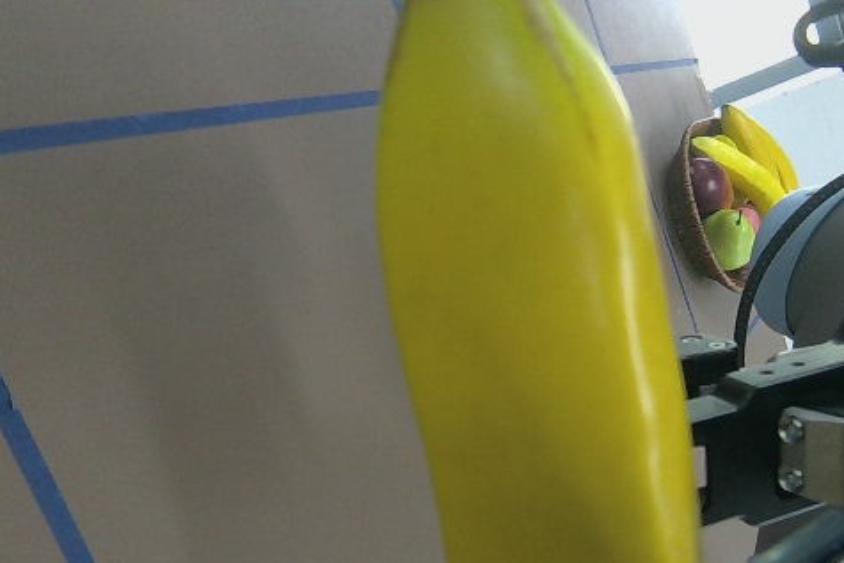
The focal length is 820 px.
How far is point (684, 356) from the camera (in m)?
0.257
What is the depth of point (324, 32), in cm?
53.7
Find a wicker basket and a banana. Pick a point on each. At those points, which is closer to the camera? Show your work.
Wicker basket: pixel (679, 192), depth ≈ 101.6 cm
Banana: pixel (525, 286), depth ≈ 12.1 cm
Comparison: 12.1 < 101.6
Closer to the camera: banana
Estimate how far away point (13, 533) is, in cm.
31.8
